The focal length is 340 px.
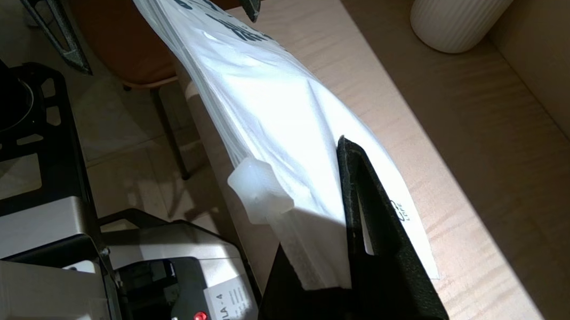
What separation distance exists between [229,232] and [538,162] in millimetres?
865

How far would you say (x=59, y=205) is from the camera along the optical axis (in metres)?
0.44

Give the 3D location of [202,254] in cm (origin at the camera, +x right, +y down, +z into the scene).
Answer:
(-18.5, 21.4, 79.1)

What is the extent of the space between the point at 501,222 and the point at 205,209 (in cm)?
89.4

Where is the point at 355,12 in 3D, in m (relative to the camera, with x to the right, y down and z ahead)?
(0.086, -0.180, 0.412)

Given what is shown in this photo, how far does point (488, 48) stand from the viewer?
40.0 cm

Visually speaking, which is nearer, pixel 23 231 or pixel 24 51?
pixel 23 231

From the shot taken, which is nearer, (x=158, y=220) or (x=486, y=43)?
(x=486, y=43)

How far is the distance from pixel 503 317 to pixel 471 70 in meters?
0.26

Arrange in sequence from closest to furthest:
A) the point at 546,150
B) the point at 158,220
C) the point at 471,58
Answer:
the point at 546,150 < the point at 471,58 < the point at 158,220

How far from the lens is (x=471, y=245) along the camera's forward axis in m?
0.31

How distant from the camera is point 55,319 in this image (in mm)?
309

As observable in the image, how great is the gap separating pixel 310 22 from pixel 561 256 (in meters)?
0.36

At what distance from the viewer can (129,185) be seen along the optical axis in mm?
1111

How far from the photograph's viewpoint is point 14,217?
0.43 meters

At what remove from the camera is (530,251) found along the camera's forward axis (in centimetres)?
30.7

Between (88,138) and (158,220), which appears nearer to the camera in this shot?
(158,220)

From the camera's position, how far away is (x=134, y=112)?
121.5 cm

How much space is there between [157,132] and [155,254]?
20.24 inches

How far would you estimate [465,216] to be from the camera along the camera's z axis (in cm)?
31.8

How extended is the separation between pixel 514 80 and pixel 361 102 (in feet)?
0.62

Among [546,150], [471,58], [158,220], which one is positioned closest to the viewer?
[546,150]

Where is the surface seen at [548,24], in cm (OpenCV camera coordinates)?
(26.9, -13.9, 33.1)
